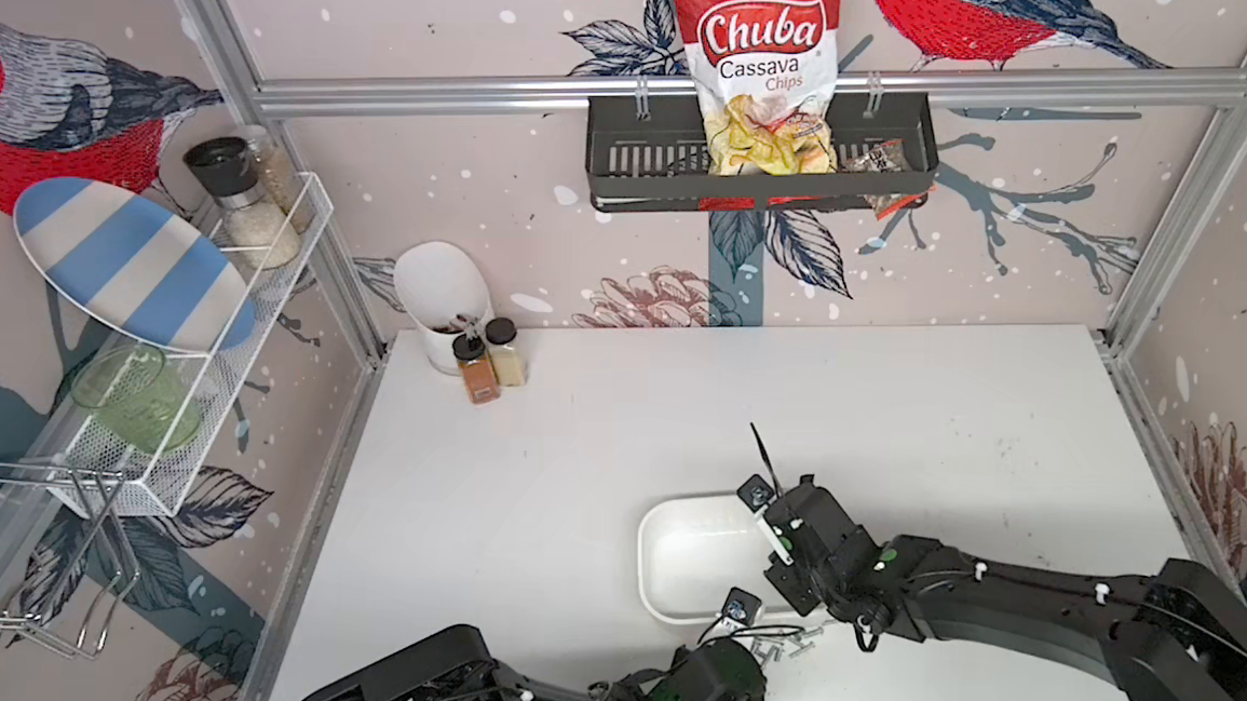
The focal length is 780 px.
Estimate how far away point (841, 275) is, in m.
1.222
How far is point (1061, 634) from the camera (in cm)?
52.2
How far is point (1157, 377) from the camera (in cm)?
120.6
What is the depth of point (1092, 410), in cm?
114.9
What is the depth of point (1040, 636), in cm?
54.1
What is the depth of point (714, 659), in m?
0.687
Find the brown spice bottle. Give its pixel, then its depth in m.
(482, 382), 1.129 m
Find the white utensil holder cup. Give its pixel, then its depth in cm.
(441, 286), 112.9 cm
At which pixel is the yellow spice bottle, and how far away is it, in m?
(504, 349), 1.121 m
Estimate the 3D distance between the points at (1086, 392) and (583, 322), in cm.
78.7
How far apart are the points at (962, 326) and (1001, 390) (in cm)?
13.9
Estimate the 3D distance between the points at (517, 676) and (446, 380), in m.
0.728
